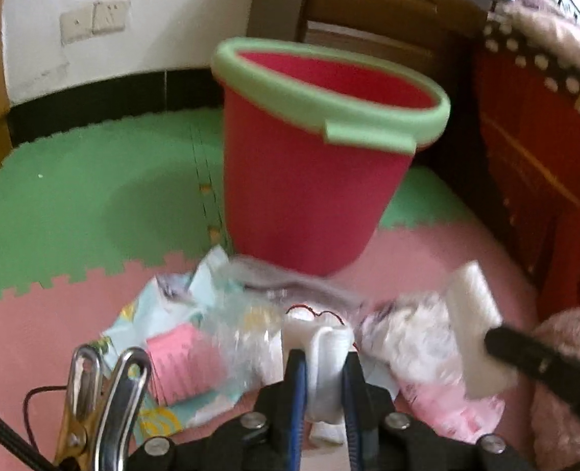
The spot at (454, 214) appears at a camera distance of 60.8 cm.
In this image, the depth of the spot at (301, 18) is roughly 40.9 cm.
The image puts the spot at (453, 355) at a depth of 26.1 cm.
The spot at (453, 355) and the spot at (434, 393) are 4.3 cm apart.
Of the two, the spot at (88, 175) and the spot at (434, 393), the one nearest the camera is the spot at (434, 393).
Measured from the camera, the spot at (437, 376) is 24.4 cm away.
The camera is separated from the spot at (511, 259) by 53.6 cm.
